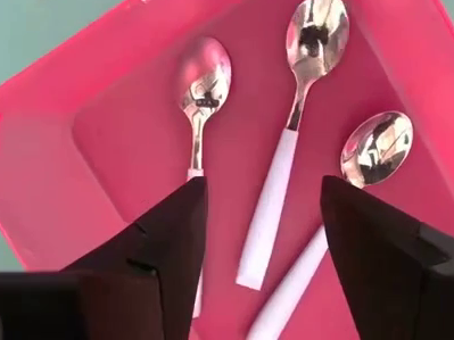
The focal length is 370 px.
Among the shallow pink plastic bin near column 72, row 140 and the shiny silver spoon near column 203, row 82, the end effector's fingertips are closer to the shiny silver spoon.
